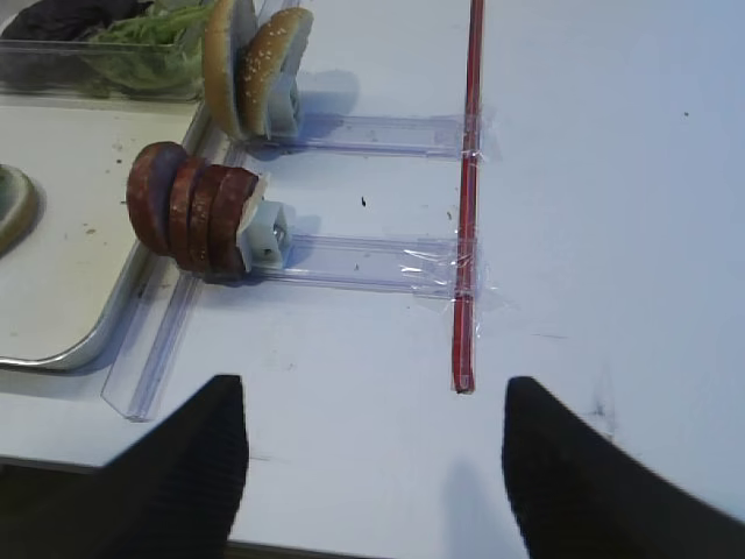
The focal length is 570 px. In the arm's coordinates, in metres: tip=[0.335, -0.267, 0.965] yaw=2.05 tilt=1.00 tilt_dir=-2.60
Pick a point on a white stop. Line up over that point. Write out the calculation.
White stop: pixel (265, 231)
Spot straight below the gripper: (408, 554)
Gap right in the picture ≈ -0.073 m
Gap up in the picture ≈ 0.155 m
Picture right, in the arm's axes = (cos(yaw), sin(yaw)) = (cos(2.05), sin(2.05)) = (-0.461, 0.887)
Picture up, in the arm's axes = (-sin(yaw), cos(yaw)) = (-0.887, -0.461)
Move = gap right · picture right + gap up · picture up = -0.073 · (-0.461, 0.887) + 0.155 · (-0.887, -0.461) = (-0.104, -0.136) m
Target = tip + move = (0.335, -0.267) + (-0.104, -0.136) = (0.231, -0.403) m
Length of the move = √((-0.104)² + (-0.136)²) = 0.171 m
Lined up to begin with (within 0.02 m)? 0.171 ≥ 0.02, so no
